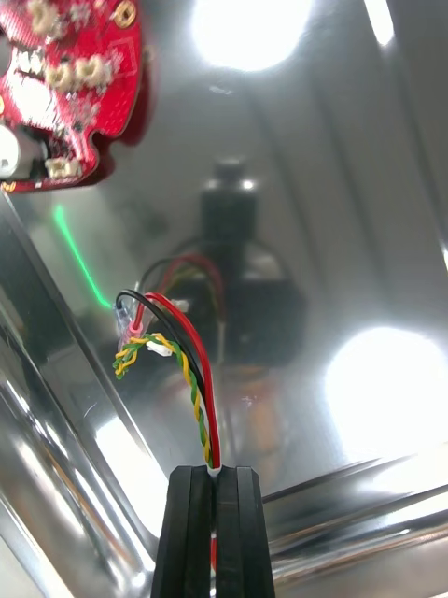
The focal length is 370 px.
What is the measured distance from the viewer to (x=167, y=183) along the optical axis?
138 mm

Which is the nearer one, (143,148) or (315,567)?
(143,148)

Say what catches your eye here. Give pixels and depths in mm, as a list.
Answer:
- board (64, 84): 115 mm

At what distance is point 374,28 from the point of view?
0.406ft

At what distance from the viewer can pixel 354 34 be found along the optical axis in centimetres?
12.4

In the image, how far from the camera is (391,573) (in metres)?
0.16

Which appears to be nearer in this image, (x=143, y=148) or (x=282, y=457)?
(x=143, y=148)

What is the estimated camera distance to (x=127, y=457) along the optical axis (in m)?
0.17

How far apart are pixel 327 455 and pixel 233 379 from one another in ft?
0.18

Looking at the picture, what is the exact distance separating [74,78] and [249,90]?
59 millimetres

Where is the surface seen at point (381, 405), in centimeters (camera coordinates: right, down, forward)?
(7.1, 4.6, 15.8)

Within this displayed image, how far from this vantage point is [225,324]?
0.496 ft

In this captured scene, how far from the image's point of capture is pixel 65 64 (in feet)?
0.38

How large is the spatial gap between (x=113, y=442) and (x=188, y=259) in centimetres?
9.0

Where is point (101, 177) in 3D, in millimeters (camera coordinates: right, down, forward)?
(-43, -46, 138)

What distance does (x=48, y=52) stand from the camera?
0.375 ft

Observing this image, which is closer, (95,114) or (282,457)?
(95,114)

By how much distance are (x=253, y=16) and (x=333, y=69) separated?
0.108ft
